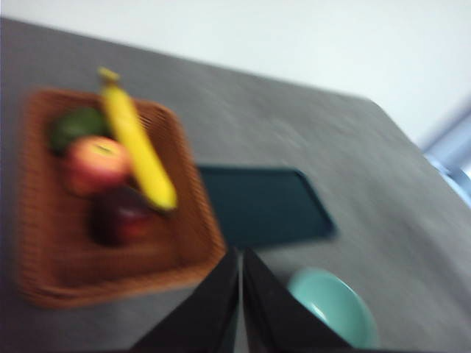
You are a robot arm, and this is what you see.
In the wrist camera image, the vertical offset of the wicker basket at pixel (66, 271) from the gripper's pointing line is 14.0 cm down.
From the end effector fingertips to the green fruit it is 36.5 cm.
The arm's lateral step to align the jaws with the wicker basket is 17.9 cm to the left.
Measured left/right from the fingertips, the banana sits 11.2 cm to the left.
